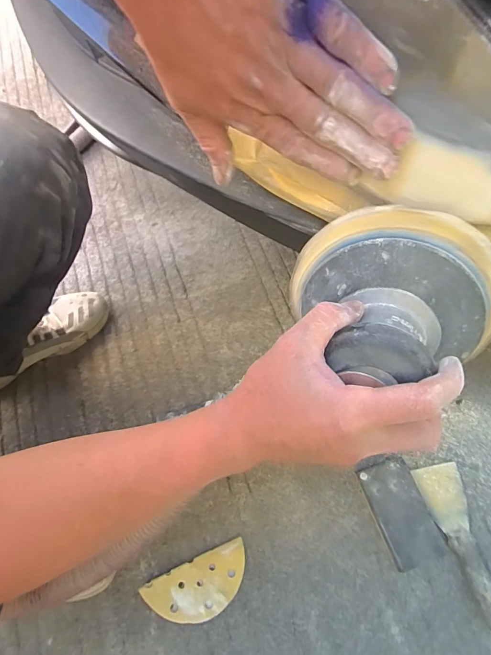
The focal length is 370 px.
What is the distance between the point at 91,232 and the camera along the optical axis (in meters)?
0.752

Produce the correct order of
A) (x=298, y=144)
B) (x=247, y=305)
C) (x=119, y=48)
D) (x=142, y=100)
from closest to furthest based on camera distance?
1. (x=298, y=144)
2. (x=119, y=48)
3. (x=142, y=100)
4. (x=247, y=305)

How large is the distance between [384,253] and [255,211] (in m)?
0.134

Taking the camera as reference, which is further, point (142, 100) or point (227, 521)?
point (227, 521)

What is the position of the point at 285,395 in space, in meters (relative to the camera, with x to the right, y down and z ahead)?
(0.023, 0.041, 0.214)

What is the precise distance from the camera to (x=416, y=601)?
439 mm

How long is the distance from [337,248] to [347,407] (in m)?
0.111

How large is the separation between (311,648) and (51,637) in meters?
0.336

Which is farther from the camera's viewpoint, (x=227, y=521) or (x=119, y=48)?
(x=227, y=521)

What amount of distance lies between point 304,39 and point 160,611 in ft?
1.910

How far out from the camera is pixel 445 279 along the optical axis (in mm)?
231

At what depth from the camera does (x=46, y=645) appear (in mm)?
446

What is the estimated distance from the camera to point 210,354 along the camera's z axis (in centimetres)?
61.5

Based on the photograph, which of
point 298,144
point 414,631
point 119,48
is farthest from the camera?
point 414,631

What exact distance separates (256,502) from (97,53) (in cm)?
56.0

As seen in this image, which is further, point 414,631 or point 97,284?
point 97,284

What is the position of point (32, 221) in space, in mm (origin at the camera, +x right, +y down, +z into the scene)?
(-182, -88, 331)

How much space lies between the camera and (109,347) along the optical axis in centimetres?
63.4

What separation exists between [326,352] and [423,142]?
0.436 feet

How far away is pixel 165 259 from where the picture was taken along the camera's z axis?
0.712 m

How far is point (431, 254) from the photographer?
9.04 inches

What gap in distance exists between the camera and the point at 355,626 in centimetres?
43.0

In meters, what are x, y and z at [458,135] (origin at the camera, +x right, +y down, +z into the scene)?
(0.119, -0.105, 0.220)
